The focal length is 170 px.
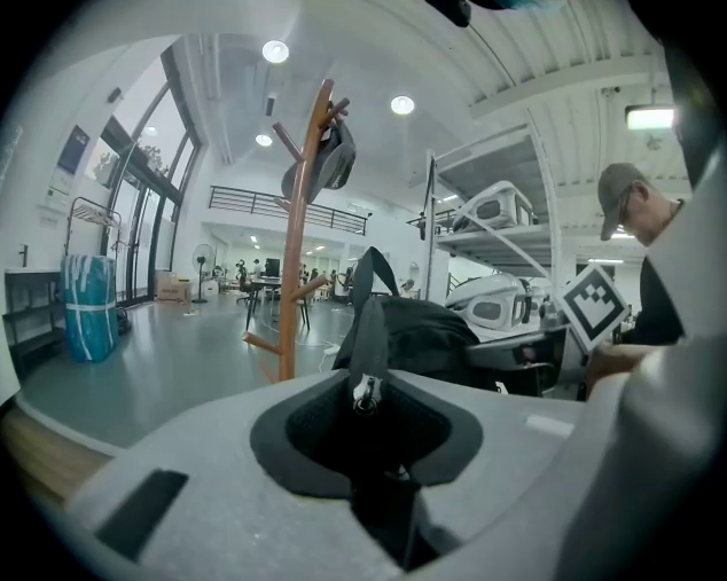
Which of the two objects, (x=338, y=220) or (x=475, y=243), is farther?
(x=338, y=220)

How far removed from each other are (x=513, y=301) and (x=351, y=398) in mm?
790

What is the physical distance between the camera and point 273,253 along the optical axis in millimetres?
5450

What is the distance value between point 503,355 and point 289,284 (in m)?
0.34

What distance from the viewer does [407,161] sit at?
14.598ft

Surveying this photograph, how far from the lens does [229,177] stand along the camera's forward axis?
13.372ft

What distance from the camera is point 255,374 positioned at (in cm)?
135.5

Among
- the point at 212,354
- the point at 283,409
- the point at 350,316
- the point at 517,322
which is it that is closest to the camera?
the point at 283,409

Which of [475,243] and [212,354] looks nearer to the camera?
[475,243]

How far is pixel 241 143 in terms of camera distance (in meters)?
3.51

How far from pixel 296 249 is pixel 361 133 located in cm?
518.4

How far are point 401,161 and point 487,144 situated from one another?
16.793ft

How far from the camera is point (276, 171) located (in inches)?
188.68

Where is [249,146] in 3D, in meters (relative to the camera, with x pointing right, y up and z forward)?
(-3.441, 4.346, 3.686)

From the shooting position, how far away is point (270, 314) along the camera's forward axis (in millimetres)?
3267

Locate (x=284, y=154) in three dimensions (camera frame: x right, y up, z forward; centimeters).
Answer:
(-251.3, 436.2, 436.4)

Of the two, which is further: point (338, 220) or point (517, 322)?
point (338, 220)

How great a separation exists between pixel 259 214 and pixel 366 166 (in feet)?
12.60

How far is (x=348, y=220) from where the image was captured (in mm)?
6439

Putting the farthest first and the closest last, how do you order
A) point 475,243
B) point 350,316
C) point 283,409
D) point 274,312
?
1. point 350,316
2. point 274,312
3. point 475,243
4. point 283,409

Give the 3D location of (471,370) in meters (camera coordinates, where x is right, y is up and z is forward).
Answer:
(0.129, -0.097, 0.177)

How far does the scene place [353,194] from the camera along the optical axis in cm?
633.2

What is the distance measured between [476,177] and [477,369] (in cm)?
111.7
